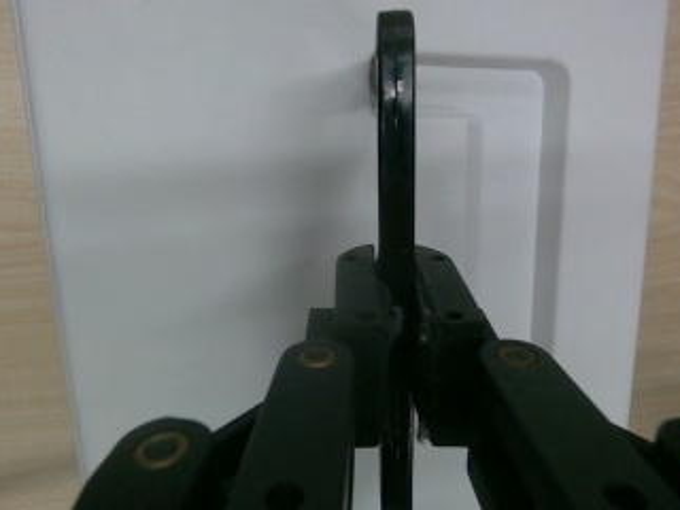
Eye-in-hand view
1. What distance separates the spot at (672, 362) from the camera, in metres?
Maybe 0.345 metres.
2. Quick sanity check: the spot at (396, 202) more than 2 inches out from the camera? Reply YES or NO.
YES
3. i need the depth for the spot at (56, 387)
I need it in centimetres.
Around 25.6 centimetres.
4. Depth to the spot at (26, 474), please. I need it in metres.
That's 0.265 metres.
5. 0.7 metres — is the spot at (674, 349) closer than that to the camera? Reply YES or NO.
YES
